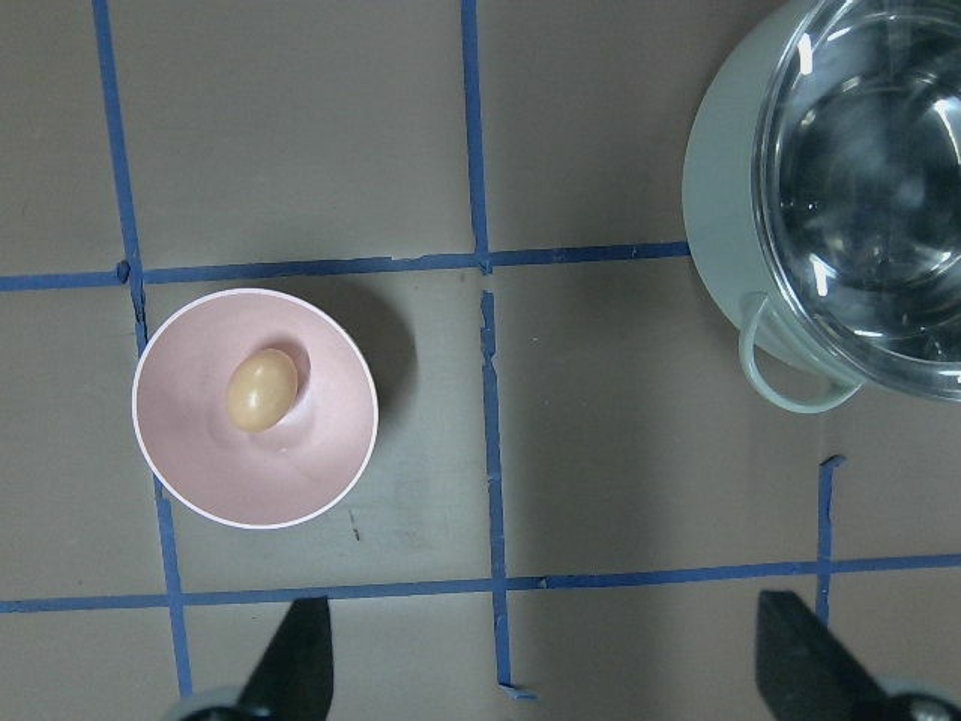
Real-world size check: the pink bowl near (275, 476) or the egg near (262, 389), which is smaller?
Answer:
the egg
The lid near (859, 128) is the target. Which way does the egg near (262, 389) have to move in the image to reach it, right or left?
Answer:
right
Which direction, right or left, would a robot push the pink bowl near (275, 476) to get it to the lid near (859, 128)?
Answer:
right
To reach the lid near (859, 128), which vertical direction in the picture must the egg near (262, 389) travel?
Answer:
up
In the picture, does the path from the pink bowl near (275, 476) to the lid near (859, 128) go down or up?
Answer:
up
